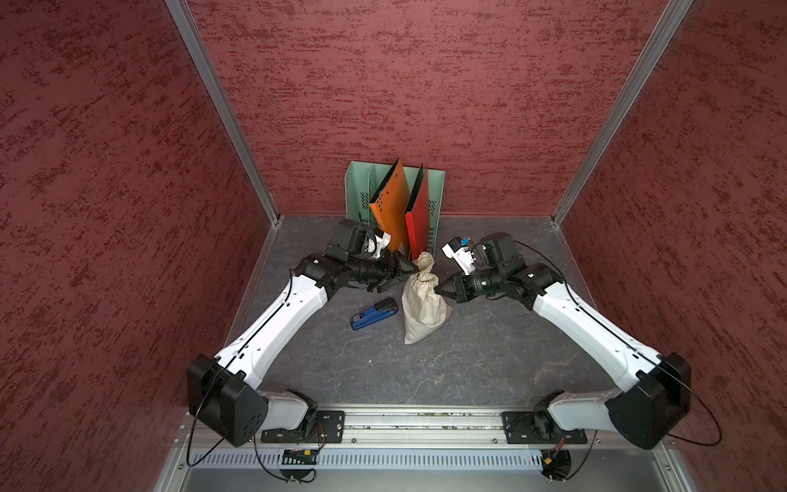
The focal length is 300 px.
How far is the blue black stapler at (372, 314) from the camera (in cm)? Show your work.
Edges: (350, 326), (395, 303)
Real size ≈ 15.4 cm
Apparent size = √((395 - 350)² + (326 - 303)²) = 51 px
Depth = focal length × real size / apparent size = 300 × 15.4 / 51 = 90.6 cm
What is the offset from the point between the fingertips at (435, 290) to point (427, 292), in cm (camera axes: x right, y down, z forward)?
-2.0, 0.1, -1.0
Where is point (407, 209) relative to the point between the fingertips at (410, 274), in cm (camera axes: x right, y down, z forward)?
-0.8, -17.1, 9.1
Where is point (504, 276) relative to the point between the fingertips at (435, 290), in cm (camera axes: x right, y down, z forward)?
12.2, -5.2, -15.4
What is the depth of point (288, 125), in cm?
95.8
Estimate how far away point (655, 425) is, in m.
0.402
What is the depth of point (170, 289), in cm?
71.7
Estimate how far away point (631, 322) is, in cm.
88.3
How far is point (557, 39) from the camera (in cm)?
77.2
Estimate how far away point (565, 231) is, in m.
1.243
